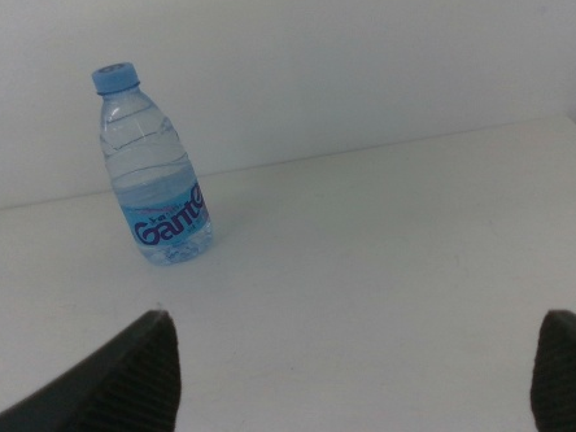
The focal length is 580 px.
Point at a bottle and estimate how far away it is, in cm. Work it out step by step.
Pixel: (157, 190)
Opposite edges: (108, 67), (185, 259)
Span in pixels = sqrt((185 - 108)^2 + (259 - 67)^2) = 207 px
Actual span ≈ 16.7 cm
Depth = focal length * actual span / span in pixels = 580 * 16.7 / 207 = 46.8 cm
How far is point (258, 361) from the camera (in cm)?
37.6
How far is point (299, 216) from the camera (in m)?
0.540
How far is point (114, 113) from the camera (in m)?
0.452
